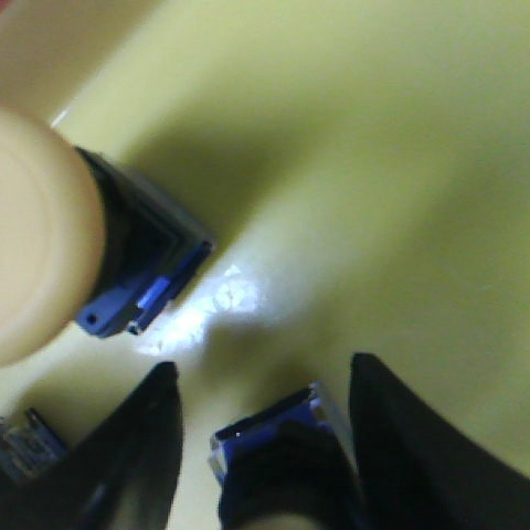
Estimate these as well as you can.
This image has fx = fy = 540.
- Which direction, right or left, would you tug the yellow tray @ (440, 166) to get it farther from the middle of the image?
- right
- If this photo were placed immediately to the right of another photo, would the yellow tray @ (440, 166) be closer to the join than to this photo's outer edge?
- no
